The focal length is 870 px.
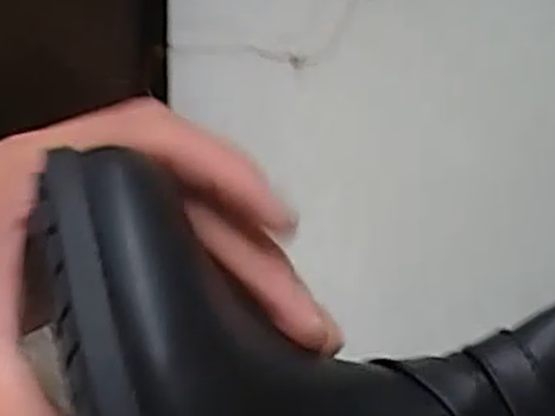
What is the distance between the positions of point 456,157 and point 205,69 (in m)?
0.12

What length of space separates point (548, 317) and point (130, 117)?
14.3cm

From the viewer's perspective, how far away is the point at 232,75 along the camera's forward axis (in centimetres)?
39.1

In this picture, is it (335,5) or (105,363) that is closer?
(105,363)

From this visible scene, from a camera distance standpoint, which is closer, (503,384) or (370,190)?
(503,384)

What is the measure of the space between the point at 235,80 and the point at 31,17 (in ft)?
0.91

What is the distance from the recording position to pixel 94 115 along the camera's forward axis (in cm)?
25.8

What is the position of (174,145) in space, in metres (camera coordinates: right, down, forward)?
(-0.031, -0.019, 0.256)

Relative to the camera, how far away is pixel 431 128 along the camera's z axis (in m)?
0.40

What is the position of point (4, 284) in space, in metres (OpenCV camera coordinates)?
(-0.082, 0.023, 0.261)

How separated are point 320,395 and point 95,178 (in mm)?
87

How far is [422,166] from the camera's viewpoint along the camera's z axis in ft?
1.33

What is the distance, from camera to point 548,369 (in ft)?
0.86

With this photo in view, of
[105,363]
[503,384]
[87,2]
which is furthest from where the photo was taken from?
[87,2]

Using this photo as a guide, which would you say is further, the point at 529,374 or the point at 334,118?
the point at 334,118

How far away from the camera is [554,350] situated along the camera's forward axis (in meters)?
0.27

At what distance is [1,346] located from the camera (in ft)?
0.85

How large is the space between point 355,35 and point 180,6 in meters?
0.09

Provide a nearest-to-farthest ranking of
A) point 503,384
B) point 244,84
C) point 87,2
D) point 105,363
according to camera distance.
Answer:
point 105,363 < point 503,384 < point 244,84 < point 87,2

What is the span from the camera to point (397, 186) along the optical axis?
407mm

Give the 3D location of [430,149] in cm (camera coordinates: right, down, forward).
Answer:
(7.1, -2.8, 40.3)

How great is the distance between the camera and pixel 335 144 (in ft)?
1.30

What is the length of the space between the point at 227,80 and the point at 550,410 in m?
0.20
